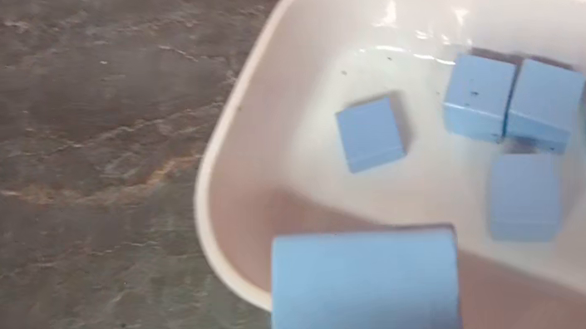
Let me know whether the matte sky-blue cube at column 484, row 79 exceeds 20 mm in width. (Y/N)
Y.
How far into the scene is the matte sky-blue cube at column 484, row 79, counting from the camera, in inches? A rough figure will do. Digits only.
11
